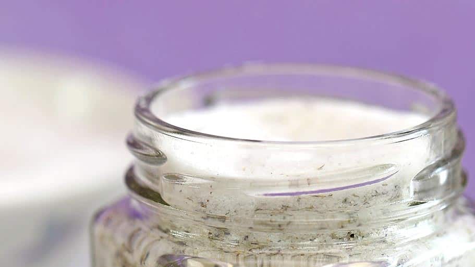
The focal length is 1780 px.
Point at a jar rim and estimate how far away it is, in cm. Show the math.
Pixel: (294, 70)
Edges: (134, 107), (452, 104)
Apparent size = sqrt((452 - 134)**2 + (107 - 104)**2) = 318 px
True size ~ 5.4 cm
Depth = focal length * true size / apparent size = 1780 * 5.4 / 318 = 30.2 cm
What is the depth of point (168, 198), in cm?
28.0
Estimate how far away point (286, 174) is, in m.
0.269
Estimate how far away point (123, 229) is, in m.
0.290
